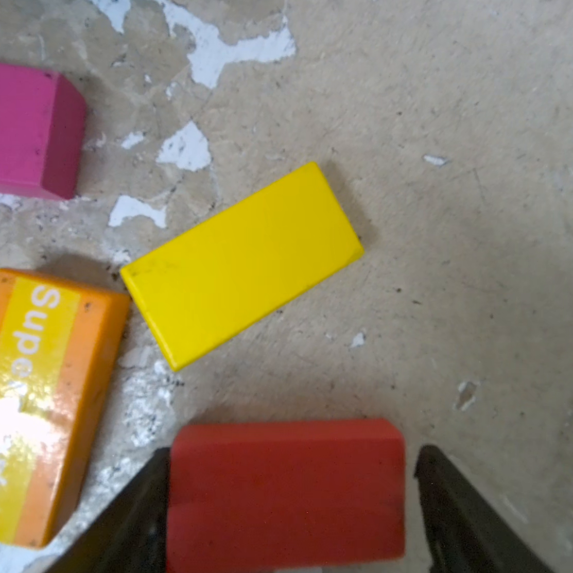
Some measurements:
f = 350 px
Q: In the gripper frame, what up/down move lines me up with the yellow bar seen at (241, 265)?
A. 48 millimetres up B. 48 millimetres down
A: A.
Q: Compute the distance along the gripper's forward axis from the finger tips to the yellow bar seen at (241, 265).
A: 20 millimetres
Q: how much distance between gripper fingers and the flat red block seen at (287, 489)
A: 8 millimetres
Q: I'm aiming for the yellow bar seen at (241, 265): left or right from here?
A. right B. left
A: B.
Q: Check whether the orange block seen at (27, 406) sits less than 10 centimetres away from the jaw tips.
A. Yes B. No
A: A.
